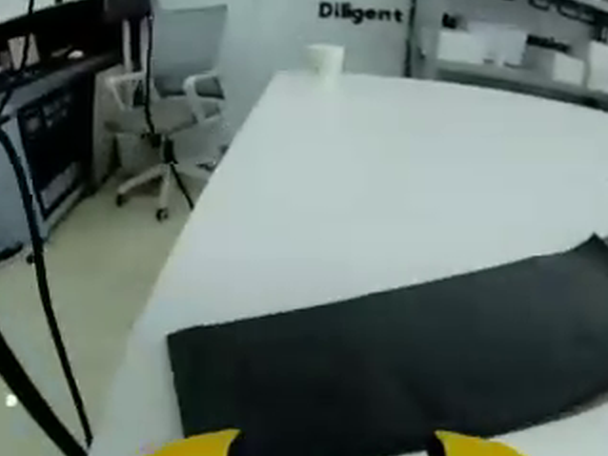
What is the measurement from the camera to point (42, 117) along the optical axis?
5.023 feet

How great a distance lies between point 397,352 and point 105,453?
15.4 cm

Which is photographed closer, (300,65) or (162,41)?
(162,41)

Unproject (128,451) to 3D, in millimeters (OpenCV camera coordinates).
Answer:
(-81, 97, 149)

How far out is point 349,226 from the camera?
0.316 m

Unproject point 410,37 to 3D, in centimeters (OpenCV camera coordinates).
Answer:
(65.5, -123.7, 234.0)

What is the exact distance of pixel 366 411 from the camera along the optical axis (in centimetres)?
16.8

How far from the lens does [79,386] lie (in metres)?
1.026

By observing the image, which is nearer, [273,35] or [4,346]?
[4,346]

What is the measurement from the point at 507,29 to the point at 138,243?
2.284 metres

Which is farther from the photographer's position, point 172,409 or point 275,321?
point 275,321

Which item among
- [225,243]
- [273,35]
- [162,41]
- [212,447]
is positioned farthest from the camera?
[273,35]

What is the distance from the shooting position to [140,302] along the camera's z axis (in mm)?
1354

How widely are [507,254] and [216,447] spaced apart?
261 millimetres

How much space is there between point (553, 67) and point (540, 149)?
1975mm

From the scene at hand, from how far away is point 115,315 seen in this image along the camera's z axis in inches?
51.02

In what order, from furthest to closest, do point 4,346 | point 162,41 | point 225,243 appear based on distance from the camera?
1. point 162,41
2. point 4,346
3. point 225,243

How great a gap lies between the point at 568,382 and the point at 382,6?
2.586m

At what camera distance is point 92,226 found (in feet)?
5.919

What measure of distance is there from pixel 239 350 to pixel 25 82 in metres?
1.861

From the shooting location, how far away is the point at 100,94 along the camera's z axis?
71.75 inches

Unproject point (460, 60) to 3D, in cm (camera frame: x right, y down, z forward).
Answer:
(79.0, -88.9, 187.3)

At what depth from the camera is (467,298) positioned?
23.4 centimetres
